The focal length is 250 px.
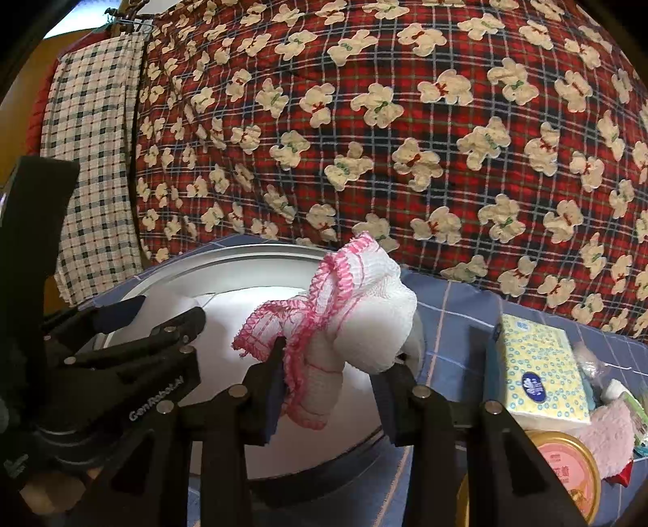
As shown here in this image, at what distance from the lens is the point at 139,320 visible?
156 millimetres

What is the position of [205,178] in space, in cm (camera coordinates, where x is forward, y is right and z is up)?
(54.1, -30.8, 25.6)

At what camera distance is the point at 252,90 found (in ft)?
1.146

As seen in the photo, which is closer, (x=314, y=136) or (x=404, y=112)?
(x=404, y=112)

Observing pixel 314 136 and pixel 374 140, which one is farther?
pixel 314 136

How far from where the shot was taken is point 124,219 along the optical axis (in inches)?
24.29

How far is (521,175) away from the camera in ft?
0.789

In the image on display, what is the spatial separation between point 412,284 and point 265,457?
302 millimetres

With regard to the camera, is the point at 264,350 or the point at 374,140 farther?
the point at 374,140

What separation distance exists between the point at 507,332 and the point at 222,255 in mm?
321

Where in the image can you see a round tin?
(574, 474)

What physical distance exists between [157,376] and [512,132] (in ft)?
1.363

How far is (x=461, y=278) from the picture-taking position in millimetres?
359

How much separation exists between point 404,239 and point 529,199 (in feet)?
0.688

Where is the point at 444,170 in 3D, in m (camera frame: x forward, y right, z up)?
(0.291, 0.162, 0.149)

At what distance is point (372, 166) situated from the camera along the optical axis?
335mm

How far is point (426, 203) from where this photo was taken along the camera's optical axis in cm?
32.6

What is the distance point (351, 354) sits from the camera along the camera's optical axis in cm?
9.1

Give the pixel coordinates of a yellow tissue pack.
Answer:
(542, 369)
